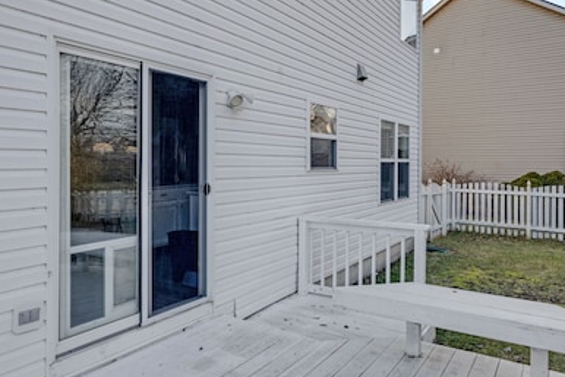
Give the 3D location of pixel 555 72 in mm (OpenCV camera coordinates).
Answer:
(7955, -3431, 14240)

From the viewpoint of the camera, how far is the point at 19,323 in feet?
8.08

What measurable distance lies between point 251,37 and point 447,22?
13442mm

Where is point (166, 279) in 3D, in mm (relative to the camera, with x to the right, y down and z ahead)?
(-892, 694, 3533)

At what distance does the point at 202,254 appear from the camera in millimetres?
3917

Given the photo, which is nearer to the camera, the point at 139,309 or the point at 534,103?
the point at 139,309

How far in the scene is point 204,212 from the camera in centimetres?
390

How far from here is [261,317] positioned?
4.41 meters

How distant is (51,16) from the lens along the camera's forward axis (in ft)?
8.38

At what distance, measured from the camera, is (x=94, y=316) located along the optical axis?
9.69 feet

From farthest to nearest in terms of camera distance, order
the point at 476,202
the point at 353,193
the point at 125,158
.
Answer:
the point at 476,202 → the point at 353,193 → the point at 125,158

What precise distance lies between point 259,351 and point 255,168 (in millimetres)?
1795

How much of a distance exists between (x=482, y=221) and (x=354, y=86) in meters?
5.90

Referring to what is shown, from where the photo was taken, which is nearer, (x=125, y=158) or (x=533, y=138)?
(x=125, y=158)

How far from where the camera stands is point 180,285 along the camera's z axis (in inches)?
146

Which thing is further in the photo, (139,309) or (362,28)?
(362,28)

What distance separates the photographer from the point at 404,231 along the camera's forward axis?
4.56 meters

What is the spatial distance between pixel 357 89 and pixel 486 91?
9937 millimetres

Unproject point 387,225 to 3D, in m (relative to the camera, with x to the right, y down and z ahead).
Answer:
(1.01, 0.36, 4.69)

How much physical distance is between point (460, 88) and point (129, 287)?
14731 mm

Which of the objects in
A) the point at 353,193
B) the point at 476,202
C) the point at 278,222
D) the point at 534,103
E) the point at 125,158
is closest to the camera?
the point at 125,158

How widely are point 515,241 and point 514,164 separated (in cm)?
557

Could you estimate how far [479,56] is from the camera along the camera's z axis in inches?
601
